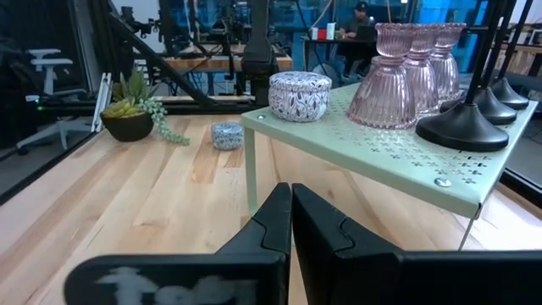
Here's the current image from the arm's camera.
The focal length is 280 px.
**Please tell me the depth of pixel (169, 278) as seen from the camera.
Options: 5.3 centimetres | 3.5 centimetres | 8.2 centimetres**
3.5 centimetres

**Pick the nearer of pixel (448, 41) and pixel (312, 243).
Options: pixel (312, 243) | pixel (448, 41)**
pixel (312, 243)

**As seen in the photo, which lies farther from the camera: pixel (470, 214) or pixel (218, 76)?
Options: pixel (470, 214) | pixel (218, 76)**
pixel (218, 76)

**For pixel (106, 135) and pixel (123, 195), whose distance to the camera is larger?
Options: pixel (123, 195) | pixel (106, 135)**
pixel (106, 135)

